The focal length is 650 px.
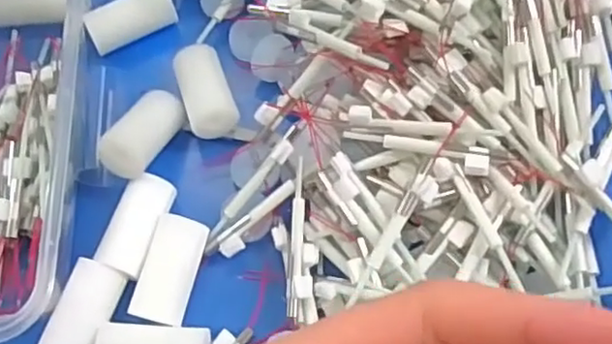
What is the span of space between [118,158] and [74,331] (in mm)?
67

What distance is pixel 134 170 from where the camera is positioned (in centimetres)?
25.5

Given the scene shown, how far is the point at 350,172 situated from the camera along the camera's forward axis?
247 mm

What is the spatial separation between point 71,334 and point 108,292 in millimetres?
21

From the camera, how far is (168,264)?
251mm

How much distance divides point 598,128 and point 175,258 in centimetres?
16.9

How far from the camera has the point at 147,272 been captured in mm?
247

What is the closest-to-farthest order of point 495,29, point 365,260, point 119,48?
point 365,260 < point 495,29 < point 119,48

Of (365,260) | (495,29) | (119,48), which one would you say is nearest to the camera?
(365,260)

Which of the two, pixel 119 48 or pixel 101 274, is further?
pixel 119 48

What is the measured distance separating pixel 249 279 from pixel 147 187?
0.055 metres

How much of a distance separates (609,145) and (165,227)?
17.0 cm

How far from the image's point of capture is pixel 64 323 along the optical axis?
0.239m

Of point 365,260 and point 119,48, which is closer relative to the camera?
point 365,260

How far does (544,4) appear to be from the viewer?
26.1cm

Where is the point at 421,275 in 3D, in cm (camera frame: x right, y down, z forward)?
(4.2, 3.8, 24.3)

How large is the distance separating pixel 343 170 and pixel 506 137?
0.062m

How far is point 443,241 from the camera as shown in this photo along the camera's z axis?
24.4cm

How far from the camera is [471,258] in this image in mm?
240

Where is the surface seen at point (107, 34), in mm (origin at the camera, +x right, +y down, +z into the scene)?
(-91, -62, 292)

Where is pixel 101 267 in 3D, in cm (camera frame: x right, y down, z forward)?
(-7.9, 3.7, 24.8)

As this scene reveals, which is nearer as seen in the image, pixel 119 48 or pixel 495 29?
pixel 495 29

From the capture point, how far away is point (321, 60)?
267mm
